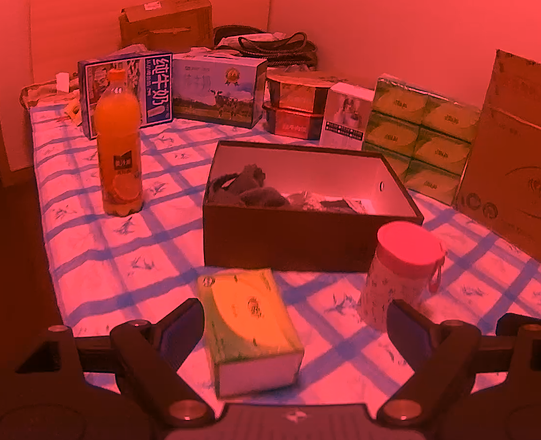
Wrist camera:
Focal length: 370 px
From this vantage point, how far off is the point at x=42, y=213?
67.5 cm
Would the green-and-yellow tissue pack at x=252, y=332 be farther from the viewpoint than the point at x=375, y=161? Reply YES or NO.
NO
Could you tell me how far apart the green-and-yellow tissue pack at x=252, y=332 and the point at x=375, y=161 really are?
49.9 cm
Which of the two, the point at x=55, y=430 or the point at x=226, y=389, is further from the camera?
The point at x=226, y=389
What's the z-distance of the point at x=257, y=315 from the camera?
40.2 cm
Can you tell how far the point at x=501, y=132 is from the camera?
65.5 cm
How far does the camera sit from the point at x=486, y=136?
69.1 cm
